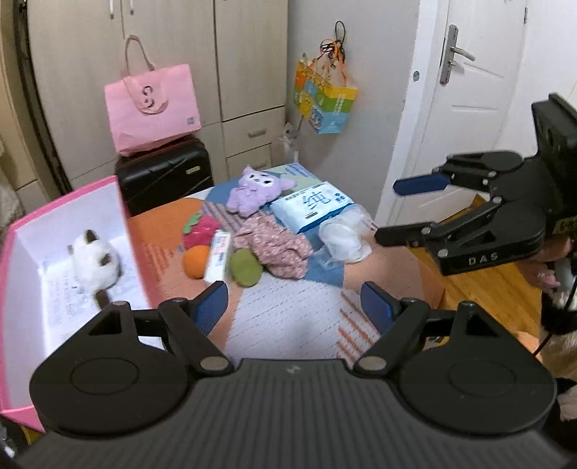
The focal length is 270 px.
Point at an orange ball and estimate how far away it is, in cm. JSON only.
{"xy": [197, 260], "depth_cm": 31.8}
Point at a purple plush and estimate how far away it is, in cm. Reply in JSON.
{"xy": [252, 189], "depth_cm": 42.8}
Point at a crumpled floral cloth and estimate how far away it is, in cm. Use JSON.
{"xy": [278, 247], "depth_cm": 31.6}
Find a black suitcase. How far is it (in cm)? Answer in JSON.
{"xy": [164, 177], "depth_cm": 82.0}
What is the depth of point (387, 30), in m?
0.623
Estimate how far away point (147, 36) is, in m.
0.662
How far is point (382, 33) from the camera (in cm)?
64.4
